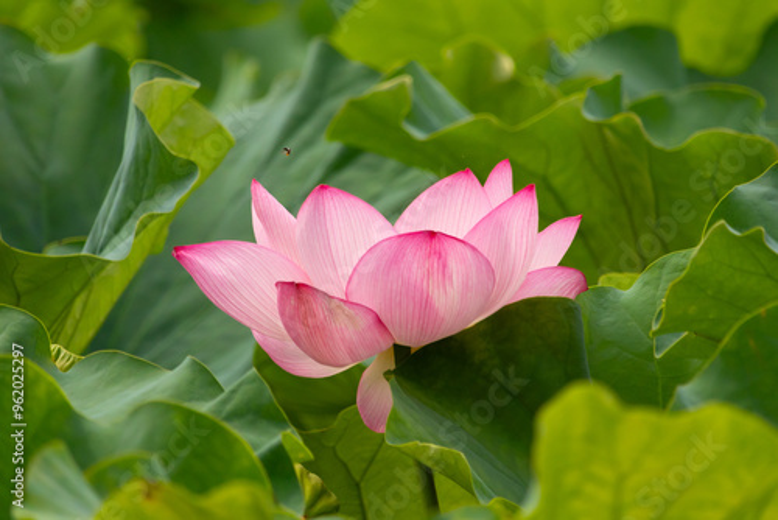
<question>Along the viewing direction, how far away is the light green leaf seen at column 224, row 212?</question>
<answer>About 105.7 centimeters.</answer>
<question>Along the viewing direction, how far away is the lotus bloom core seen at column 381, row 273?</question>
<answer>About 71.2 centimeters.</answer>
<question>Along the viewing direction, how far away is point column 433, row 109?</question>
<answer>About 104.8 centimeters.</answer>
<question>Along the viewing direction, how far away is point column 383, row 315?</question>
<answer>About 72.3 centimeters.</answer>
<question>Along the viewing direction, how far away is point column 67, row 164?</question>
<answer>About 108.0 centimeters.</answer>
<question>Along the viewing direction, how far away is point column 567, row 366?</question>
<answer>About 75.0 centimeters.</answer>
